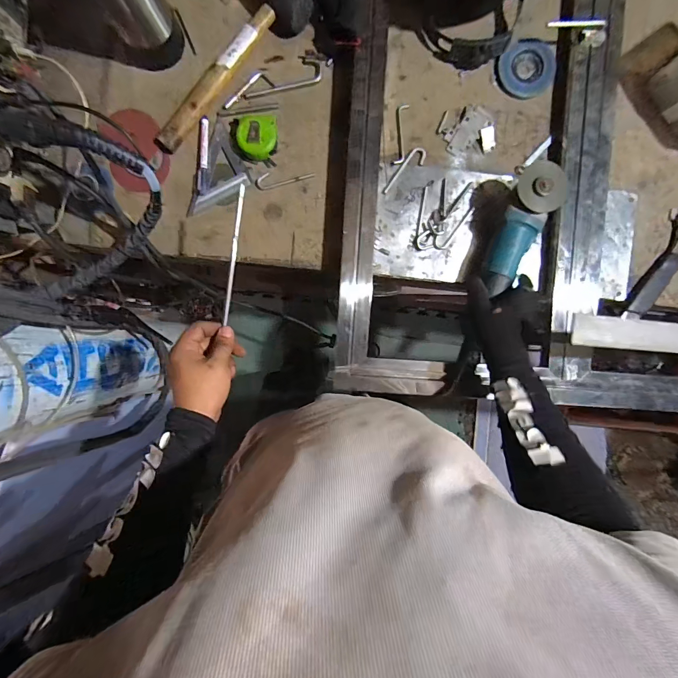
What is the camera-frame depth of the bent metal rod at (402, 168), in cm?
60.6
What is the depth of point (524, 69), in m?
0.586
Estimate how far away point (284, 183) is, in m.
0.605
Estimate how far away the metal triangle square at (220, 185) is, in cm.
60.2
